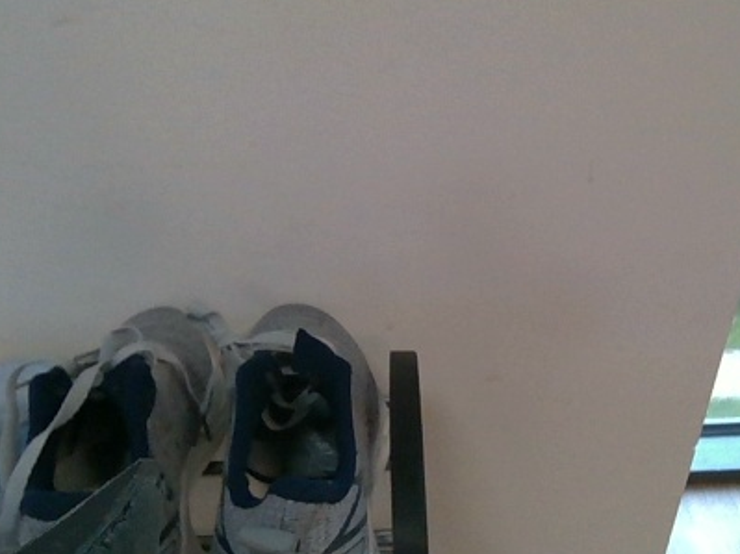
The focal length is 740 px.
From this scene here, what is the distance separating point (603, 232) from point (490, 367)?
0.131 metres

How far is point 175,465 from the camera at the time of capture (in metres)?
0.389

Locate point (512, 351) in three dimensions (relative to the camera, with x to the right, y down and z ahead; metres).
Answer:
(0.107, 0.055, 0.544)

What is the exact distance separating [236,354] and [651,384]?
0.327 meters

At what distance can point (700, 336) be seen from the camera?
1.779 ft

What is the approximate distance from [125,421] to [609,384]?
1.181ft

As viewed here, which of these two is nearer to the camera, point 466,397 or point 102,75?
point 102,75

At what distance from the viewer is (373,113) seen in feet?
1.498

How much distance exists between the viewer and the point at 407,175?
476mm

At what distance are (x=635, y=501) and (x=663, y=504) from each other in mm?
27

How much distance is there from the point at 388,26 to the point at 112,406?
0.261 metres

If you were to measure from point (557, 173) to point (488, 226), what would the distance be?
2.22 inches

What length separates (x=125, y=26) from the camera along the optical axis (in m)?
0.433

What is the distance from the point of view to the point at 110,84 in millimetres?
449

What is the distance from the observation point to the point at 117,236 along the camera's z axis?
0.495m

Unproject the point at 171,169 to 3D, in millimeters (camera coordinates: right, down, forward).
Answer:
(-123, -67, 473)

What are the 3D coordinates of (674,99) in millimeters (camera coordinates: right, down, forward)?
(189, -110, 454)

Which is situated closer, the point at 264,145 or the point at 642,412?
the point at 264,145

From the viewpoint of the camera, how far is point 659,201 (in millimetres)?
488

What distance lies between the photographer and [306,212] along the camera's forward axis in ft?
1.596
